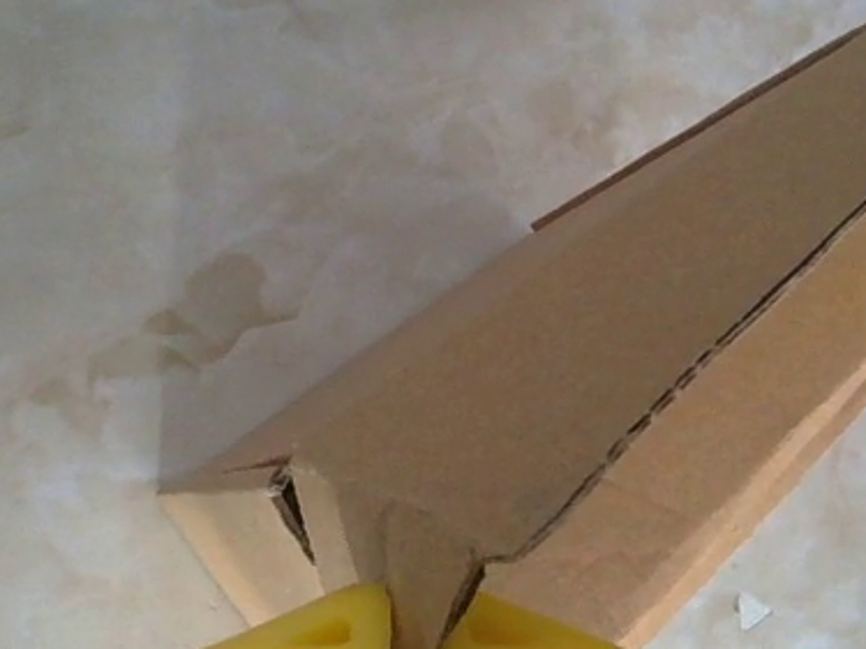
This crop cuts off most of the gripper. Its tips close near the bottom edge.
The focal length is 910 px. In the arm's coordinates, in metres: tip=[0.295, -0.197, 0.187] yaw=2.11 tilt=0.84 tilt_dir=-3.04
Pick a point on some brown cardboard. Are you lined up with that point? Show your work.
Brown cardboard: pixel (516, 409)
Spot straight below the gripper: (136, 593)
Gap right in the image ≈ 0.009 m
Gap up in the image ≈ 0.024 m
Image right, in the arm's axes = (cos(yaw), sin(yaw)) = (cos(2.11), sin(2.11)) = (-0.513, 0.858)
Image up, in the arm's axes = (-sin(yaw), cos(yaw)) = (-0.858, -0.513)
Move = gap right × image right + gap up × image up = 0.009 × (-0.513, 0.858) + 0.024 × (-0.858, -0.513) = (-0.025, -0.005) m
New position = tip + move = (0.295, -0.197) + (-0.025, -0.005) = (0.270, -0.202) m
Length of the move = √((-0.025)² + (-0.005)²) = 0.025 m
Lined up (within 0.02 m)? 0.025 ≥ 0.02, so no
